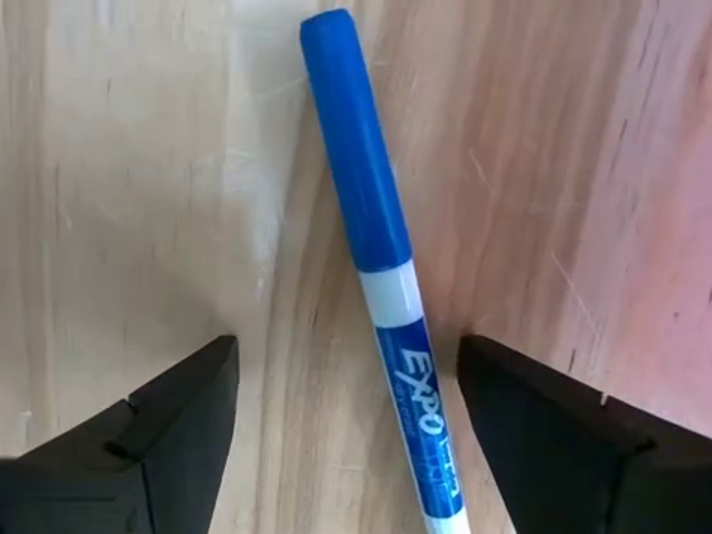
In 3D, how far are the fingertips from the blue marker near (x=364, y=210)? around 39 mm
